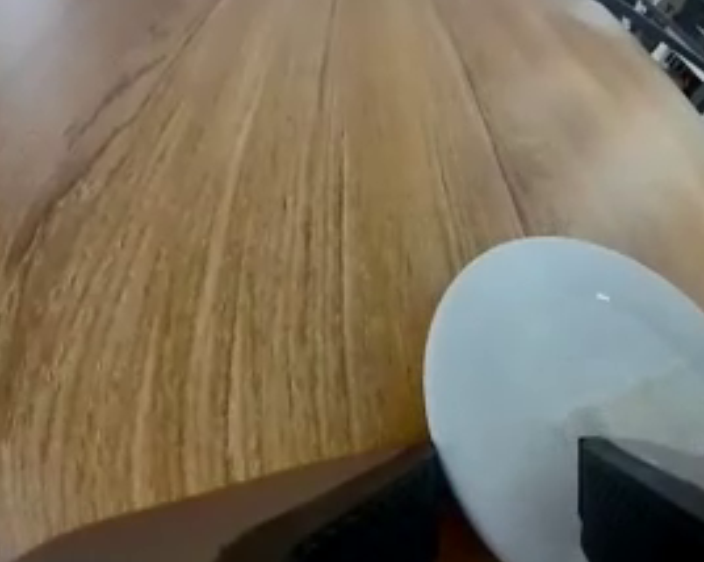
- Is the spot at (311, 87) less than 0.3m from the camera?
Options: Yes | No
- Yes
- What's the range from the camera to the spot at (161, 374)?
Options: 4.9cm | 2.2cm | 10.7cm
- 10.7cm
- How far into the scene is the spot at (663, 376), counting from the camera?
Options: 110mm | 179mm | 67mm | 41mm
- 110mm
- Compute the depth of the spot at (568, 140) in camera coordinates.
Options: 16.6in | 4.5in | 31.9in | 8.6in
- 8.6in
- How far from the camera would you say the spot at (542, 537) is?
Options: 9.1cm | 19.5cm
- 9.1cm
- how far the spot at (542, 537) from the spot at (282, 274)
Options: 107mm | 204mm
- 107mm
